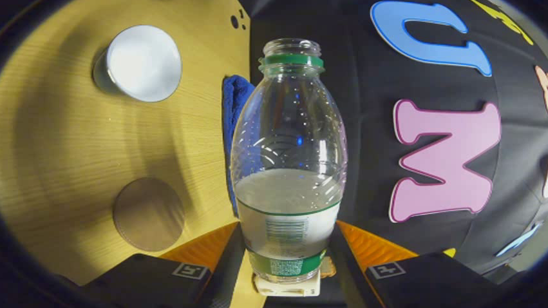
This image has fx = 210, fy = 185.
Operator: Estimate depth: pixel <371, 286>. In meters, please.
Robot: The camera is 0.064 m from pixel <371, 286>.
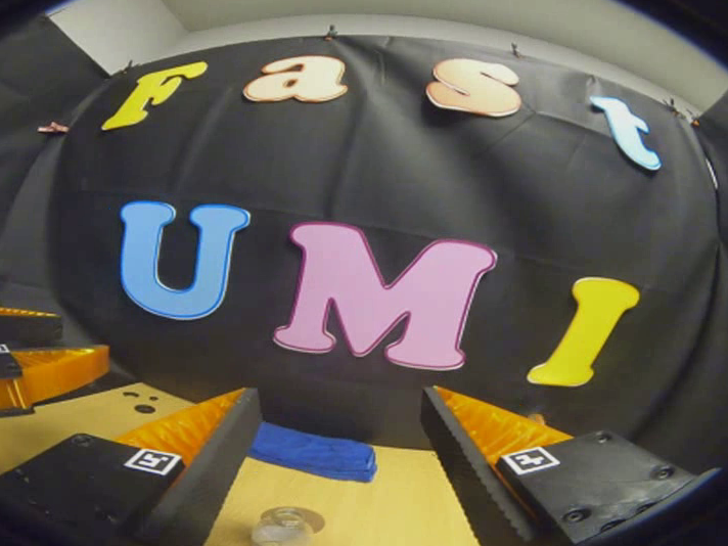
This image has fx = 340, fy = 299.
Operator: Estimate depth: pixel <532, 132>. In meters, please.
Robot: The camera is 0.625 m from pixel <532, 132>.
